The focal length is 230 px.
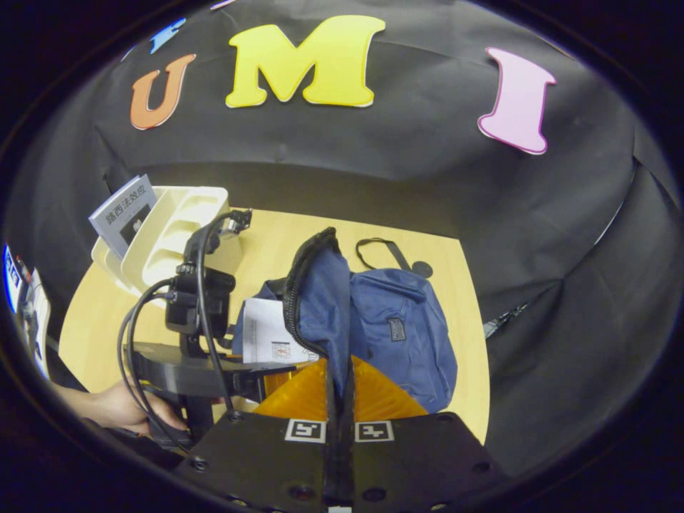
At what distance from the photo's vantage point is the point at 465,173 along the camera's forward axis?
440 millimetres

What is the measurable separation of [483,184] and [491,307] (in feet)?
1.778

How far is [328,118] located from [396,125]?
0.453ft

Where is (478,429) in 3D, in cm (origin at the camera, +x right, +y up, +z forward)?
(27.2, -37.0, 26.9)

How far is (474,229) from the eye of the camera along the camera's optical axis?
577mm

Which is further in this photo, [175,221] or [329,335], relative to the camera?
[175,221]

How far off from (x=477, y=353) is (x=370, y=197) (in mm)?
477

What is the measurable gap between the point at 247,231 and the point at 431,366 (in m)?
0.567

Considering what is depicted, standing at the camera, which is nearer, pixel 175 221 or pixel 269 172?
pixel 175 221

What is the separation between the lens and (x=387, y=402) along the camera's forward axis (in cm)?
8.2

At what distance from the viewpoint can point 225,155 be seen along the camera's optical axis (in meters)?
0.510

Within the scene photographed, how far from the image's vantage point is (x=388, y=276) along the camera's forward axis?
469 mm

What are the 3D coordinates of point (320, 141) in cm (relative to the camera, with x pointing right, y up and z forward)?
(-4.4, 28.8, 45.7)

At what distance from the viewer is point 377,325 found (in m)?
0.396

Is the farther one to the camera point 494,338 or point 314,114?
point 494,338

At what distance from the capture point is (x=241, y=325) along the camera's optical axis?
0.380m

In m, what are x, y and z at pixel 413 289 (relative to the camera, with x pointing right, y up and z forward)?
(0.140, -0.070, 0.437)

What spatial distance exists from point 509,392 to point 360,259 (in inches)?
30.47

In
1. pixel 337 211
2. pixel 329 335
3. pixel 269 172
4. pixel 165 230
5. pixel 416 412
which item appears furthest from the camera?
pixel 337 211

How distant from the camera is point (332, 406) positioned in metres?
0.078

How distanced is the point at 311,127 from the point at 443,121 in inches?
10.72

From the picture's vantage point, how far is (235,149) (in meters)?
0.495

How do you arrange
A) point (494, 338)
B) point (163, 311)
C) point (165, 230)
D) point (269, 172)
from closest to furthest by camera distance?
point (165, 230) → point (163, 311) → point (269, 172) → point (494, 338)
